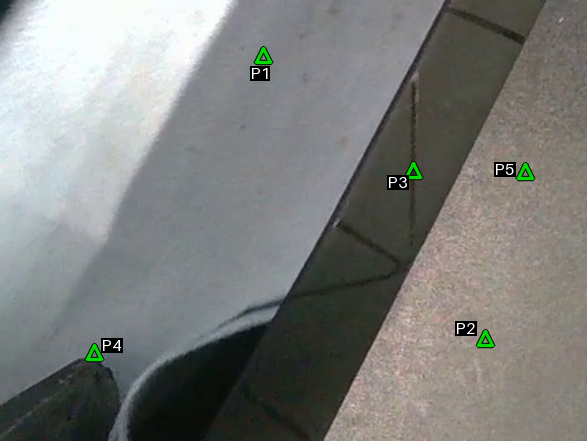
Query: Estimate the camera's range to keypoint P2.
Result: The depth is 0.13 meters.
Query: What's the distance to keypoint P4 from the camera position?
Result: 0.10 meters.
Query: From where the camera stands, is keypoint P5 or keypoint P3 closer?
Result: It's keypoint P3.
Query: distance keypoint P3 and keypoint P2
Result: Roughly 0.06 meters in a straight line.
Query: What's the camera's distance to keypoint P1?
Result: Roughly 0.11 meters from the viewpoint.
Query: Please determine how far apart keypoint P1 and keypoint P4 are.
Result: The distance is about 0.05 meters.
